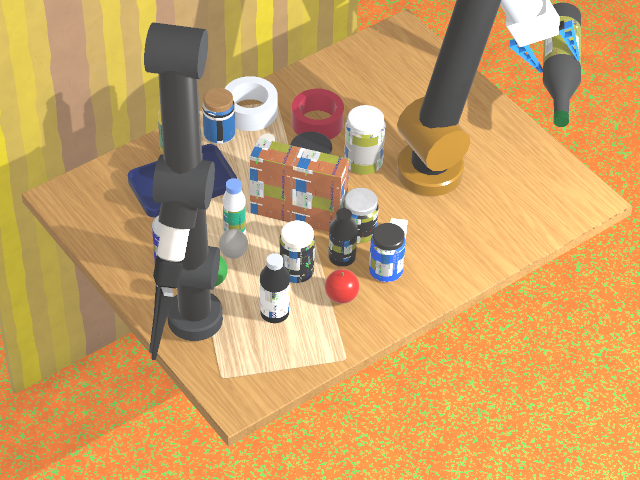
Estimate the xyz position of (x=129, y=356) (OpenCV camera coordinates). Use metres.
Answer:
(-0.467, 0.285, 4.421)

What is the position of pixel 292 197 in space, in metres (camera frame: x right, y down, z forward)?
(-0.053, -0.082, 3.502)

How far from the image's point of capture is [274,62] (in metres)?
4.142

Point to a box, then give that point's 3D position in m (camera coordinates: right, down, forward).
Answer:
(297,183), at (-0.043, -0.109, 3.468)

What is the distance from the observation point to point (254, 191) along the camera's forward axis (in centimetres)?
352.2

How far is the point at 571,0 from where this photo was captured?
5.339 metres

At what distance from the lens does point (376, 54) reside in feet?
12.769

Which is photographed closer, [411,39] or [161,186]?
[161,186]

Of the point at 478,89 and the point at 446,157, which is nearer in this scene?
the point at 446,157

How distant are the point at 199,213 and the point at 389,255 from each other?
446mm

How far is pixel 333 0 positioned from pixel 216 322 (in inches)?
42.33

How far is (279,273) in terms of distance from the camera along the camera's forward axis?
3.302 m

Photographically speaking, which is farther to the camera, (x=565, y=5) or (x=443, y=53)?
(x=565, y=5)

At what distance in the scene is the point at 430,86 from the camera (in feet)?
11.434

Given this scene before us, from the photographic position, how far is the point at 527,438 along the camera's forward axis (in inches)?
168.56

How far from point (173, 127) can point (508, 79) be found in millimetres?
2400

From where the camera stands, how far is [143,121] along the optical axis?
157.08 inches

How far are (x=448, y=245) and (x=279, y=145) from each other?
15.18 inches
